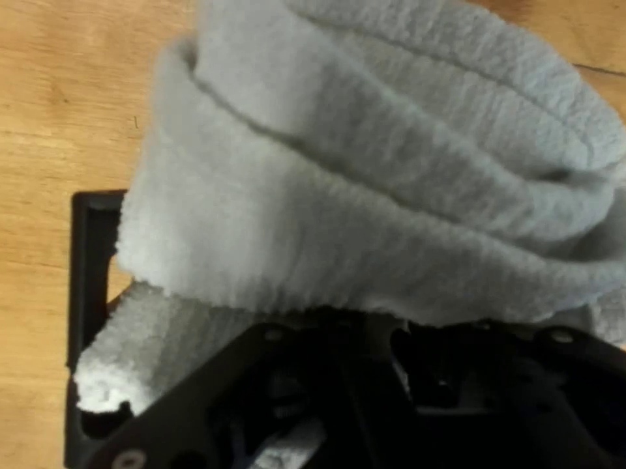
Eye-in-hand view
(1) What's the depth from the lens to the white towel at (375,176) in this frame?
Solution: 12.7 centimeters.
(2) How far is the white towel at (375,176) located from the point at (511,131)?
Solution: 4.3 centimeters.
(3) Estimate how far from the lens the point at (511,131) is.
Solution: 13.6 centimeters.
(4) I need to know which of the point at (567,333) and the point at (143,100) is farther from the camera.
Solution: The point at (143,100).
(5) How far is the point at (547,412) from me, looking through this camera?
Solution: 8.7 centimeters.
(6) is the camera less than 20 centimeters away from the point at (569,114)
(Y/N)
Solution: Y.
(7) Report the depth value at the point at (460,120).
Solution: 13.2 centimeters.
